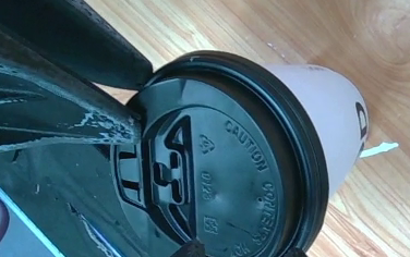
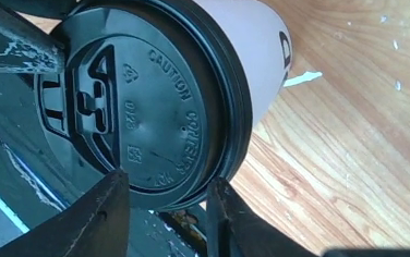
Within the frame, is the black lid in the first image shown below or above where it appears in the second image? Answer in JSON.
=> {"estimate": "below"}
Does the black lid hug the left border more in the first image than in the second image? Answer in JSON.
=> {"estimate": "no"}
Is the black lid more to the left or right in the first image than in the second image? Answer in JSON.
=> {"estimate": "right"}
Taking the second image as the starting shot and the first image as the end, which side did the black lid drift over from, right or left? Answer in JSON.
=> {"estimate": "left"}
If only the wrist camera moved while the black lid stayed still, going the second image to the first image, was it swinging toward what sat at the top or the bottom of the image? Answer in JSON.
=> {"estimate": "the top"}
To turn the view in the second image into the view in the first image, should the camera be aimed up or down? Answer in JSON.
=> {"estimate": "up"}
